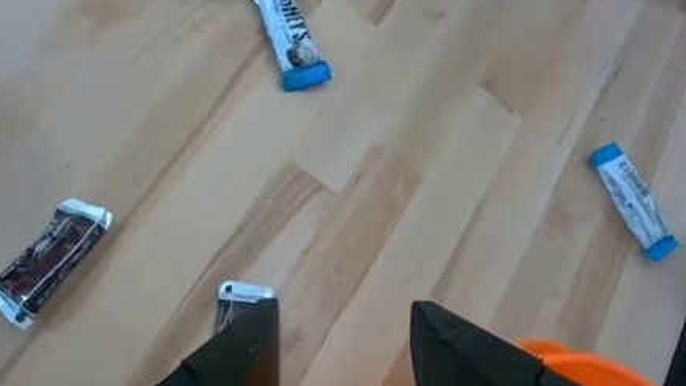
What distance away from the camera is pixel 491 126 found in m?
0.395

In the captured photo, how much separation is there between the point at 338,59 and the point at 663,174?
28.1cm

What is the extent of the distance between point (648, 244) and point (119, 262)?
0.373m

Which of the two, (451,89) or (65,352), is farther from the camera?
(451,89)

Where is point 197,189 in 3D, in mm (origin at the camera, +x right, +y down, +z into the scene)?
(-90, -2, 311)

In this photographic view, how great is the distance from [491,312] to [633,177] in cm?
16.1

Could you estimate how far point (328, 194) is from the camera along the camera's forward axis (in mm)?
338

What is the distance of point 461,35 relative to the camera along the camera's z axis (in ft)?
1.348

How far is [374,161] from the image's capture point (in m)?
0.356

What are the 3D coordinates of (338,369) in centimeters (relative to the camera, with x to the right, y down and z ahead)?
(-0.3, 10.8, 30.6)

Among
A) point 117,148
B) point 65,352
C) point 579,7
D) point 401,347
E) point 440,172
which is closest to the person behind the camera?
point 65,352

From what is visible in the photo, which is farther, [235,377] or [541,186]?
[541,186]

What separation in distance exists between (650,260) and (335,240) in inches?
9.93

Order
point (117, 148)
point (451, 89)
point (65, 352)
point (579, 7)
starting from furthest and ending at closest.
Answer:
point (579, 7) > point (451, 89) > point (117, 148) > point (65, 352)

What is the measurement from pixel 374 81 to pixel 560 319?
0.213 meters

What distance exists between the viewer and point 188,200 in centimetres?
30.7

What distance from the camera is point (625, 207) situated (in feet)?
1.311

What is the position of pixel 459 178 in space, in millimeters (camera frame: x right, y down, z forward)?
(82, -9, 373)

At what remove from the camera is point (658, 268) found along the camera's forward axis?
0.406m

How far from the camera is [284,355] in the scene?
29.9cm

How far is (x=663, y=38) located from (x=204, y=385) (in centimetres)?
53.6

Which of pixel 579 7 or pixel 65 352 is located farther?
pixel 579 7

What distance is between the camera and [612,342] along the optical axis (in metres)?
0.373
